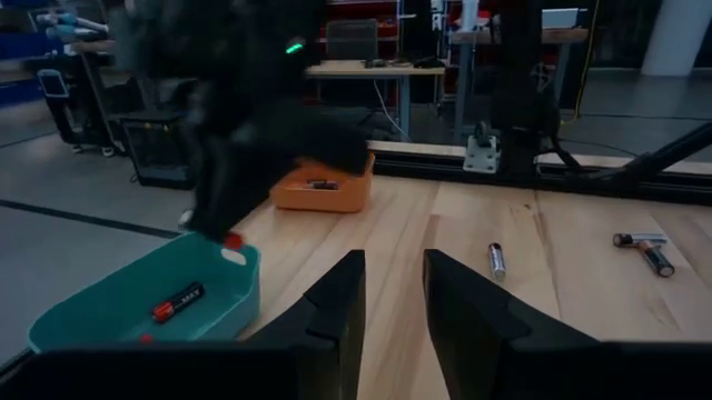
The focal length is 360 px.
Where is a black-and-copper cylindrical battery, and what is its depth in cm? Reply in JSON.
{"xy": [653, 256], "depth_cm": 37.3}
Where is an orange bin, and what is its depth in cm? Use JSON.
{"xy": [293, 195], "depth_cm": 49.9}
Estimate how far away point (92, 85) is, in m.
3.085
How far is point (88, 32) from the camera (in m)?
3.100
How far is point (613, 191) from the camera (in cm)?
51.3
